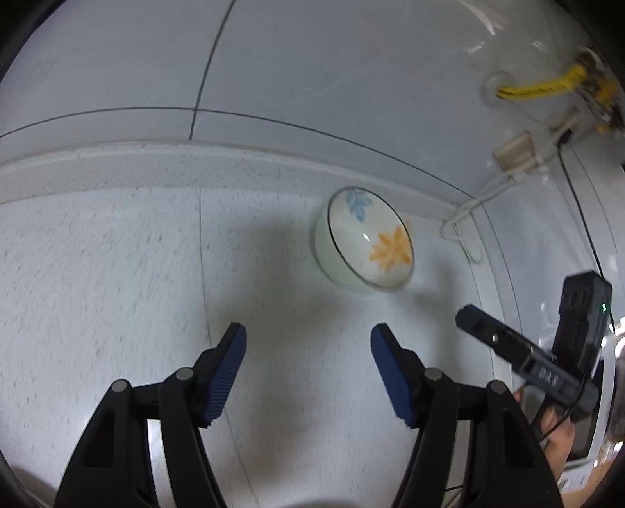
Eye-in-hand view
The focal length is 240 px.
I need to know which of the surface at (x=278, y=140) and the surface at (x=399, y=314) is farther from the camera. -> The farther one is the surface at (x=399, y=314).
I need to know which of the surface at (x=284, y=195) and the surface at (x=487, y=260) is farther from the camera. -> The farther one is the surface at (x=487, y=260).
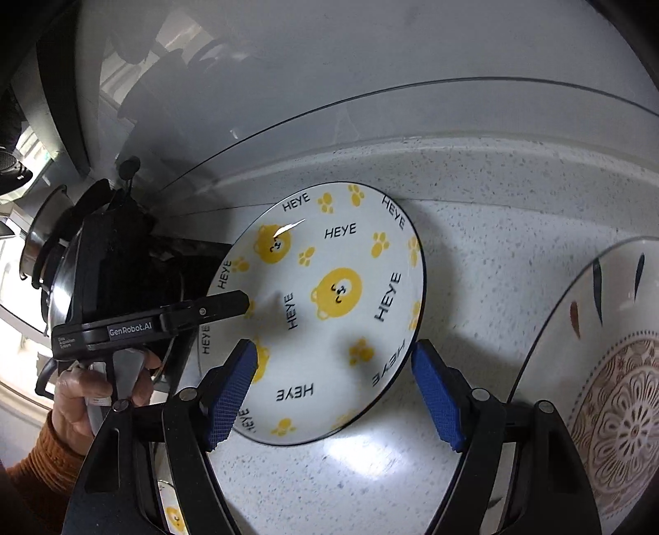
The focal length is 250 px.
I need to know which of the surface at (x=356, y=73) and the surface at (x=280, y=107) is farther from the camera. -> The farther one is the surface at (x=280, y=107).
I need to know which of the surface at (x=164, y=108) and the surface at (x=424, y=351) is farther from the camera. -> The farther one is the surface at (x=164, y=108).
